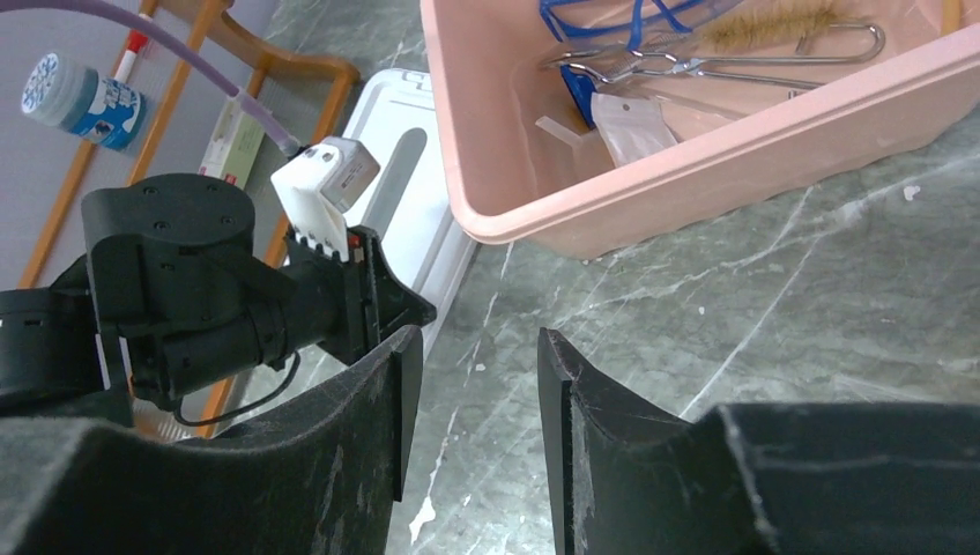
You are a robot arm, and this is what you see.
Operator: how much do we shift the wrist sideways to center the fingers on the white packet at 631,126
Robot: 10.4 cm to the right
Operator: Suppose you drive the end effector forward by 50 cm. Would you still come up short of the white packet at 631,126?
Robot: Nope
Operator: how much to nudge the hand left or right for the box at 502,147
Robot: 0.7 cm to the right
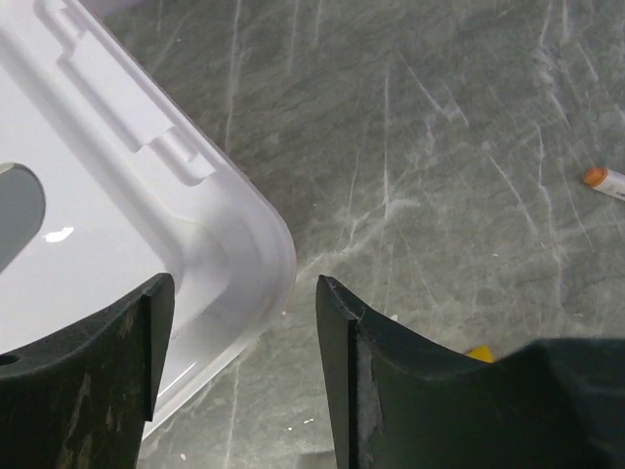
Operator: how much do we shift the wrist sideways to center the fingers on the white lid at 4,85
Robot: 10.0 cm to the left
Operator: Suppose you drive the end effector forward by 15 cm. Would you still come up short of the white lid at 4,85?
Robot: Nope
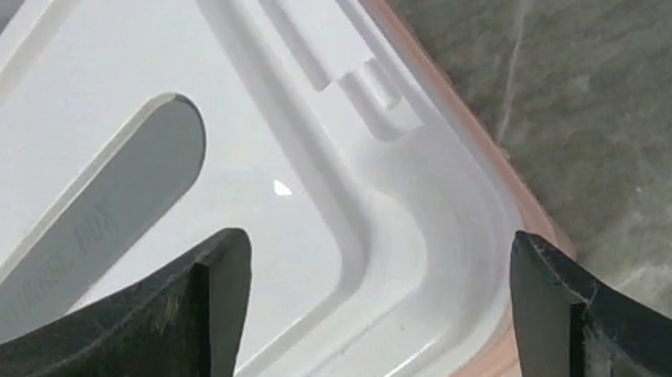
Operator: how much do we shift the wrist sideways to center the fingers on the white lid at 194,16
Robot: 6.4 cm to the left
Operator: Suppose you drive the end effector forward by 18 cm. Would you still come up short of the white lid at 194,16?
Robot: Nope
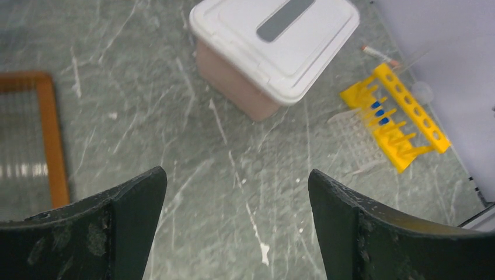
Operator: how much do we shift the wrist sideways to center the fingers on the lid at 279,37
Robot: 5.5 cm to the right
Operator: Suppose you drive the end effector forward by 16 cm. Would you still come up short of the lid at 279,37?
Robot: Yep
